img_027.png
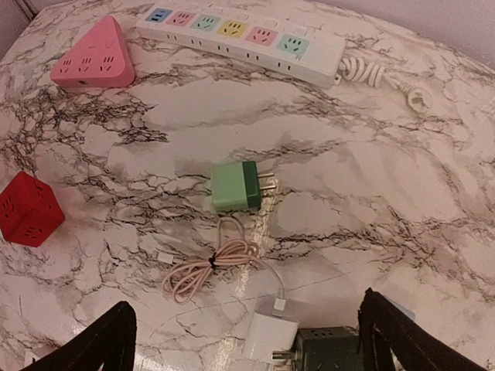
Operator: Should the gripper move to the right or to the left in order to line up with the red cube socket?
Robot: left
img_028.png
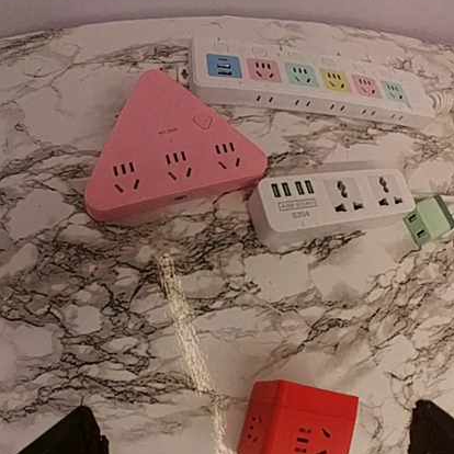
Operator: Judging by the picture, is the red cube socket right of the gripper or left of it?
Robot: right
